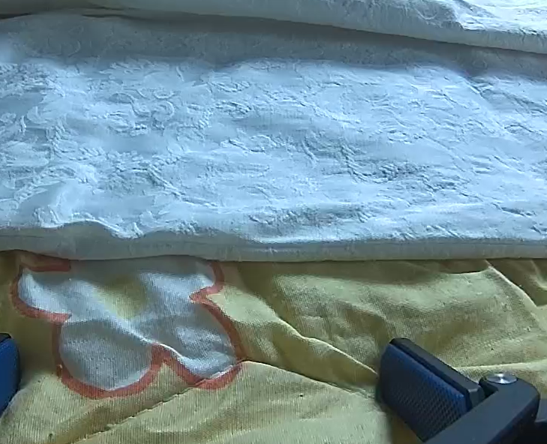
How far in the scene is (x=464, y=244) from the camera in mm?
185

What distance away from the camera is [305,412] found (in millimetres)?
143

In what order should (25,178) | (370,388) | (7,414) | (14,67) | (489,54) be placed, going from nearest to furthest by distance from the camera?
(7,414) → (370,388) → (25,178) → (14,67) → (489,54)

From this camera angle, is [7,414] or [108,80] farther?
[108,80]

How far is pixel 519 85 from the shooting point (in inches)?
11.23

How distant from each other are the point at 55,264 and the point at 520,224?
0.536 feet

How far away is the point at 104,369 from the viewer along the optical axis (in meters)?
0.142

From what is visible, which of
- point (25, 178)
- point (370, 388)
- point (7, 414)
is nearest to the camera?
point (7, 414)

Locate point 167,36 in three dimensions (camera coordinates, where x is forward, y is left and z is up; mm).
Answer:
(276, 54, 96)

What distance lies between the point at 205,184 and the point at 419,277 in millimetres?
81

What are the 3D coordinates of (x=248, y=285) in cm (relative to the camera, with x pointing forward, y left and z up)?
(16.9, 0.7, -1.9)

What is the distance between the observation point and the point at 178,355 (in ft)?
0.492

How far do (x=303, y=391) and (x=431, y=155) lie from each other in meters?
0.122

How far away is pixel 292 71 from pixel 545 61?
0.174m

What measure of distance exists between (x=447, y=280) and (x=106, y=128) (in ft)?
0.461

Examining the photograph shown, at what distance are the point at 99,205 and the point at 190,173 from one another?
3.8 cm

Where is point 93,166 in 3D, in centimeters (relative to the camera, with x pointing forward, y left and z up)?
(19.5, 6.5, 2.0)

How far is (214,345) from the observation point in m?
0.155

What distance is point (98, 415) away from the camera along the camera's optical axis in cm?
13.4

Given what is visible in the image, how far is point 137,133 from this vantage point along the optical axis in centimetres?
21.6

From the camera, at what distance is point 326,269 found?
6.86 inches

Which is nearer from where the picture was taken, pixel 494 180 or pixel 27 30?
pixel 494 180

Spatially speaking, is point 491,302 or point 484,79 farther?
point 484,79
